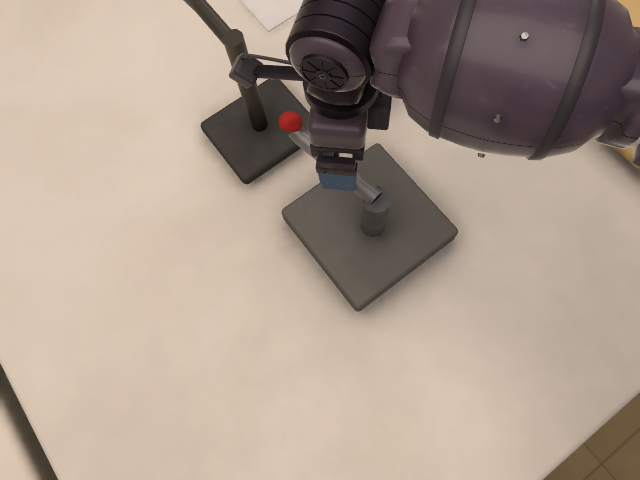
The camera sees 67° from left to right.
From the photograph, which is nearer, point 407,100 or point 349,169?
point 407,100

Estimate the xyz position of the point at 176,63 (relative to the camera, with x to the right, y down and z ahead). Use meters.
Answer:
(-0.244, -0.300, 0.819)

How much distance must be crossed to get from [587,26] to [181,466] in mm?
629

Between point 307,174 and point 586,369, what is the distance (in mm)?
468

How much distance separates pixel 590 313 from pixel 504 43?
0.485 meters

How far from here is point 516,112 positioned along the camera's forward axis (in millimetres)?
314

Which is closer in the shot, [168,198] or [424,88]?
[424,88]

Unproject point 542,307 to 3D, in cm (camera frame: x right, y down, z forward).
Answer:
(30.3, 9.2, 65.7)

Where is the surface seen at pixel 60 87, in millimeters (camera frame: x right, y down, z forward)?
(-439, -258, 816)

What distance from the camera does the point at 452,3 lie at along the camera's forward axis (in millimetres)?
313

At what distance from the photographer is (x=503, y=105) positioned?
0.314 m

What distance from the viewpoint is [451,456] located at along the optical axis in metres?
0.604

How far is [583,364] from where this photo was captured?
24.83 inches

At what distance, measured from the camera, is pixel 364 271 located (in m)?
0.650

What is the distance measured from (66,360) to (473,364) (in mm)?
555

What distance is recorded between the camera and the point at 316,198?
2.257 feet

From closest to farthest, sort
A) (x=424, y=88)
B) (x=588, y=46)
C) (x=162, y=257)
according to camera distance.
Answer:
(x=588, y=46)
(x=424, y=88)
(x=162, y=257)

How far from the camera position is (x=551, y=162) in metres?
0.725

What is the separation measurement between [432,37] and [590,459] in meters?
1.342

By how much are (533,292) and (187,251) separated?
494mm

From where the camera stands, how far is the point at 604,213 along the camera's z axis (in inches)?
27.37

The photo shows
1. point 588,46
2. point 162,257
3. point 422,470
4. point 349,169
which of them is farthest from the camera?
point 162,257
